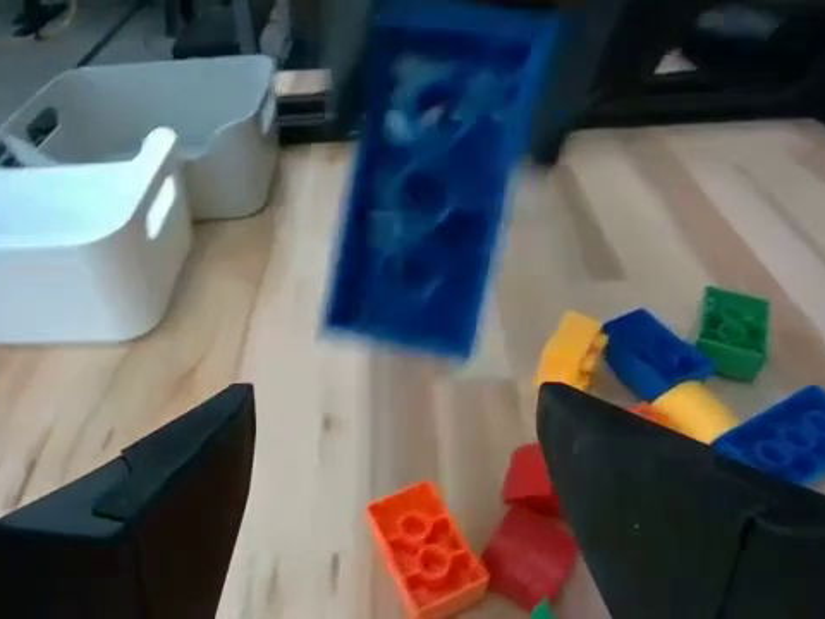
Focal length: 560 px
After swapping the positions of the blue brick at x=653, y=361 and the blue block at x=459, y=54 in an editor, which side of the blue brick at x=653, y=361 is the blue block at x=459, y=54 on, left or right?
A: right
B: left
Answer: A
If the blue block at x=459, y=54 were put where the smooth red block at x=531, y=551 is and the smooth red block at x=531, y=551 where the blue block at x=459, y=54 is, would the smooth red block at x=531, y=551 be moving away from the camera?
A: yes
B: no
Answer: B
Spin the picture a full turn in its own plane. Which side of the blue block at x=459, y=54 is the blue brick at x=653, y=361 on then, left or right?
A: left
B: right
Answer: B
In pixel coordinates with the origin at the top-left and y increasing downward, which has the smaller y value: the blue brick at x=653, y=361 or the smooth red block at x=531, y=551?
A: the blue brick
B: the smooth red block
Answer: A
If a robot cleared objects in order of distance from the camera, farthest first, would the blue block at x=459, y=54 be cleared before the smooth red block at x=531, y=551?
A: no
B: yes
Answer: A
